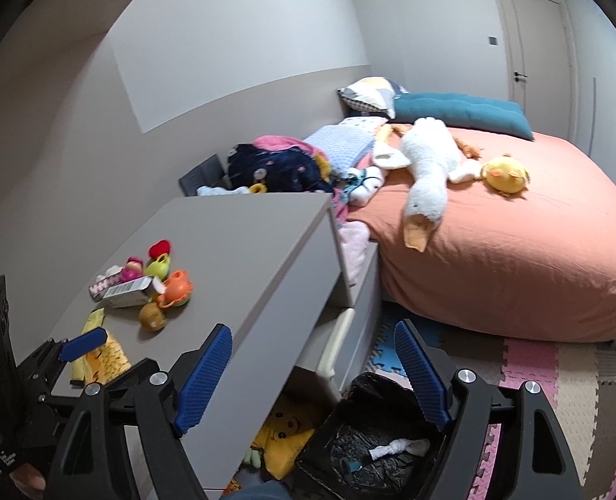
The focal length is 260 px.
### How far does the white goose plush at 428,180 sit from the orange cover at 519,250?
38.8 cm.

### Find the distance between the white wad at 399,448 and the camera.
59.0 cm.

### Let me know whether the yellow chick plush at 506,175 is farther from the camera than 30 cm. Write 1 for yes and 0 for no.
1

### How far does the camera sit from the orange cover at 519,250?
59.3 cm.

